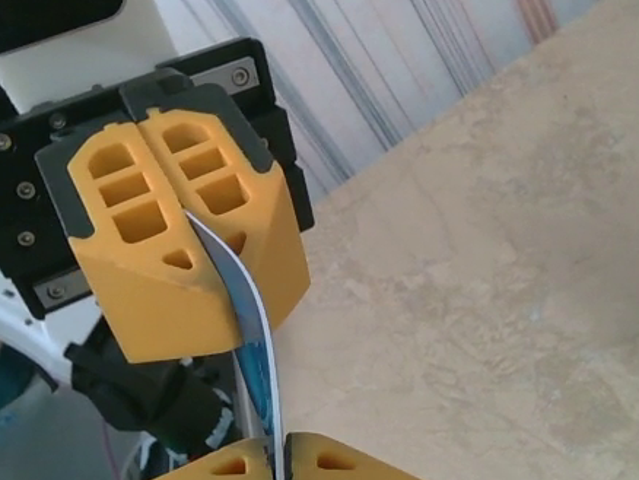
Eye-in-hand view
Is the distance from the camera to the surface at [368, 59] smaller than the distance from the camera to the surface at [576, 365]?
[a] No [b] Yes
a

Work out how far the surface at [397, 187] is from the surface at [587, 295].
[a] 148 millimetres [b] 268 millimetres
b

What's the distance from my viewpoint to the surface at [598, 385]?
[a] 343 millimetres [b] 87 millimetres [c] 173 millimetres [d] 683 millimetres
a

